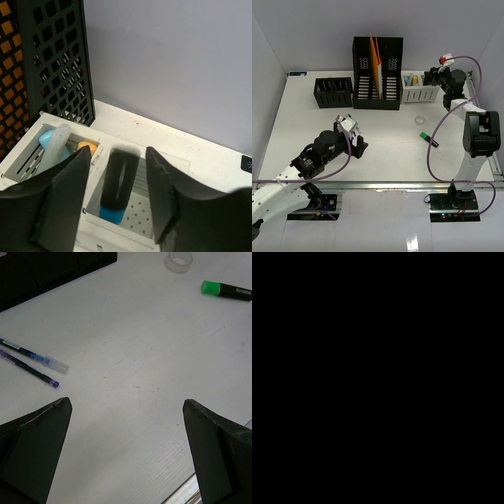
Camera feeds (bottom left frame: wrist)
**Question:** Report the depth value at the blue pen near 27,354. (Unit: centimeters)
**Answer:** 33.7 centimeters

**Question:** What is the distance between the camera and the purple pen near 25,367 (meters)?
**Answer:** 0.330 meters

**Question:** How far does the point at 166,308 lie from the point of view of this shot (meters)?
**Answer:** 0.392 meters

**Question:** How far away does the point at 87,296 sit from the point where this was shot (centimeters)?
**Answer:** 38.8 centimeters

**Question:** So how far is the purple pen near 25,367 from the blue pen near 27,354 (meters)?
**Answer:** 0.022 meters

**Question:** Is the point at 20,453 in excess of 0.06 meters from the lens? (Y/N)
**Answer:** Y

